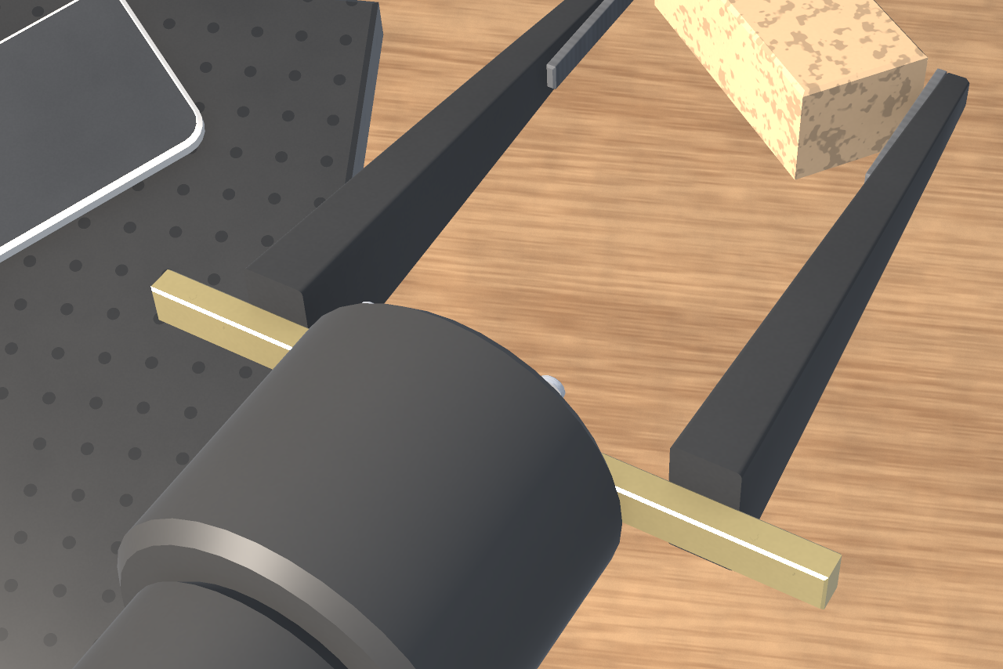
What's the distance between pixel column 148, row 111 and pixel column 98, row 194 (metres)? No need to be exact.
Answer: 0.04
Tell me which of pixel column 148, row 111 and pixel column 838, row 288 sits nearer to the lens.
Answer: pixel column 838, row 288
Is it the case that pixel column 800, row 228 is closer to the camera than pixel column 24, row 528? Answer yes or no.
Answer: No
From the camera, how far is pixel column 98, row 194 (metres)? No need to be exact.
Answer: 0.69
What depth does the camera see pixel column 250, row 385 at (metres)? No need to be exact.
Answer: 0.68
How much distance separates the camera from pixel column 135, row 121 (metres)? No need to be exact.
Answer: 0.70
